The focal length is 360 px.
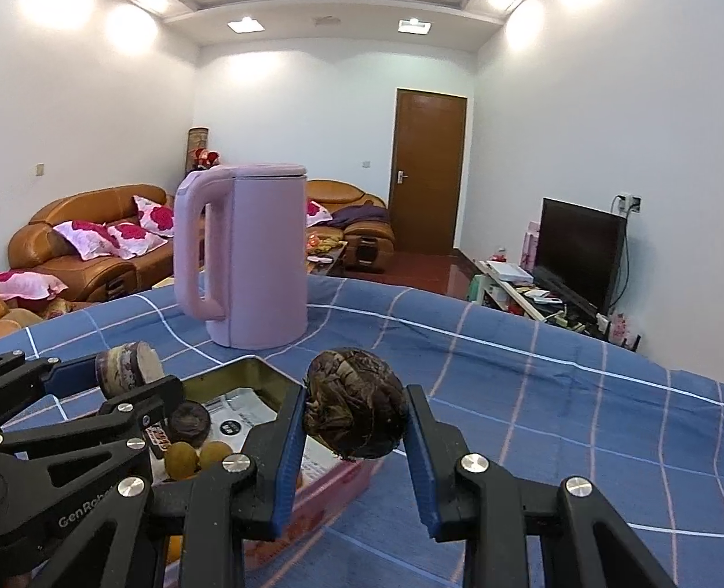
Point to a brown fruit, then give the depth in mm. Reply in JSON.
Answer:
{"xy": [356, 405], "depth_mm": 102}

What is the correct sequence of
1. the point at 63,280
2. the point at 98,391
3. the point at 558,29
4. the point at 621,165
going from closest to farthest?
the point at 98,391, the point at 621,165, the point at 63,280, the point at 558,29

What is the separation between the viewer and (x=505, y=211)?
2918 mm

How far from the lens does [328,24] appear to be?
3.256m

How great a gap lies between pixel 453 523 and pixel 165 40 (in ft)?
15.198

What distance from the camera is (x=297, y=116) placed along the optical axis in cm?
391.4

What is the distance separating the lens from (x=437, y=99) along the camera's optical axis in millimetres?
3862

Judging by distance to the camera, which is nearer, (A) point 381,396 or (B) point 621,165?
(A) point 381,396

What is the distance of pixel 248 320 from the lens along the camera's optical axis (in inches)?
15.79

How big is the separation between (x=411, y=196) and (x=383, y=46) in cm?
199.3

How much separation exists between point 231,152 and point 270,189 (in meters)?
4.308

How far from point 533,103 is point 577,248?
1.480 metres

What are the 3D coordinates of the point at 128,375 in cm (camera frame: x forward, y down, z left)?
(14.6, 4.0, 11.6)

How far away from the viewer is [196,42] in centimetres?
344.3

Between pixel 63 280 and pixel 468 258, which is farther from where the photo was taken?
pixel 468 258

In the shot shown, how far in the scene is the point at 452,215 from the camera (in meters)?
4.314

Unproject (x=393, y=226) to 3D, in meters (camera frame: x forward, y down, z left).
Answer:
(4.344, -0.837, -0.392)

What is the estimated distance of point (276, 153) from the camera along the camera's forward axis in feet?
13.259
